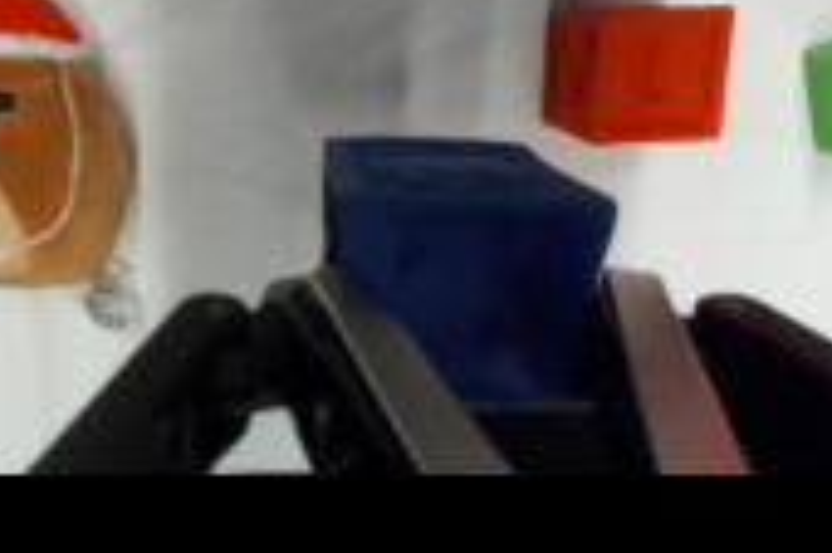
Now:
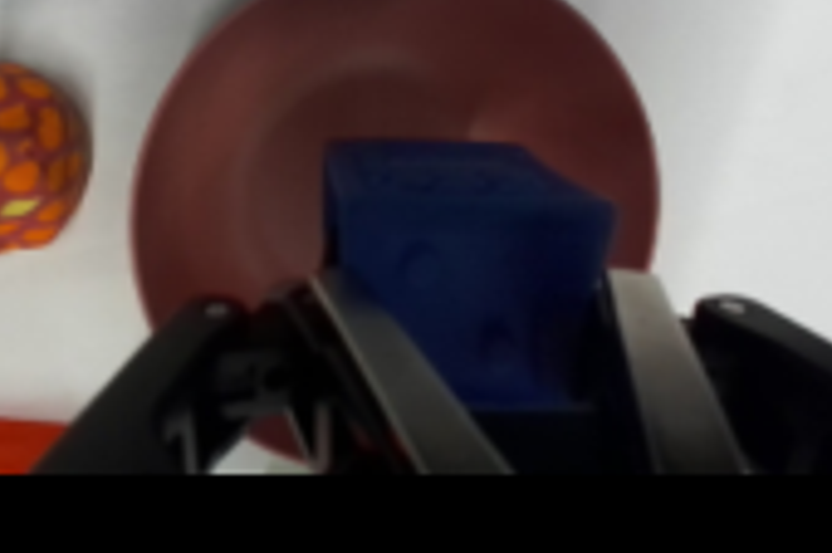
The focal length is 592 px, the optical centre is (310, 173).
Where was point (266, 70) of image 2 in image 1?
out of view
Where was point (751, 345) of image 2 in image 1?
on the gripper
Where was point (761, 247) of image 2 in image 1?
out of view
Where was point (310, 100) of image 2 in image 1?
out of view
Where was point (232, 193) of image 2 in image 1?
out of view
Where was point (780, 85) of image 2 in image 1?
out of view
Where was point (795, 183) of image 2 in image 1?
out of view
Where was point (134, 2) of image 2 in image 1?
out of view
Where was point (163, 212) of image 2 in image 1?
out of view
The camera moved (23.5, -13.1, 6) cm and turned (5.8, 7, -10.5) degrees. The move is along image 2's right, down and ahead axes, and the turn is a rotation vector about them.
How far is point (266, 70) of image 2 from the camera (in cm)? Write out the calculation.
In image 1: out of view, so can't triangulate
Depth ≈ 21.7 cm
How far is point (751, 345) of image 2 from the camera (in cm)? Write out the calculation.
In image 1: it moves with the camera, so can't triangulate
Depth ≈ 10.2 cm
